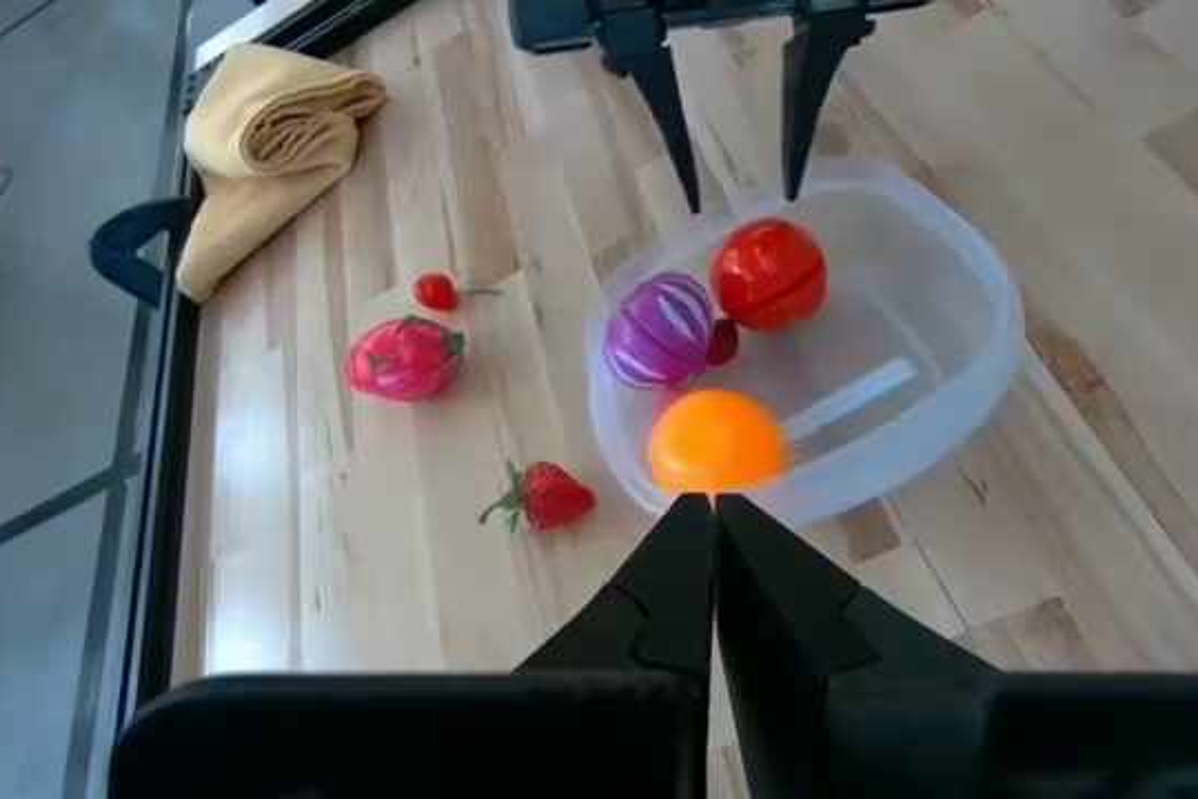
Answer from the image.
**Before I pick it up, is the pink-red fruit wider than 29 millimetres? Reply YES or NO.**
YES

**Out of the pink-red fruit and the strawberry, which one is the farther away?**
pink-red fruit

